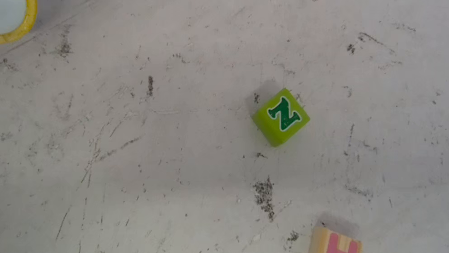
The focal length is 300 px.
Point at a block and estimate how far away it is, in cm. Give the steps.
Location: (280, 117)
Opposite edges: (262, 132), (299, 103)
Size in pixels = √((299 − 262)² + (132 − 103)²) = 47 px
True size ≈ 3.3 cm
Distance from the camera = focal length × true size / size in pixels = 300 × 3.3 / 47 = 21.1 cm
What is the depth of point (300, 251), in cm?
21.9
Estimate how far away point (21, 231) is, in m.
0.206
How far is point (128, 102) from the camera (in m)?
0.234
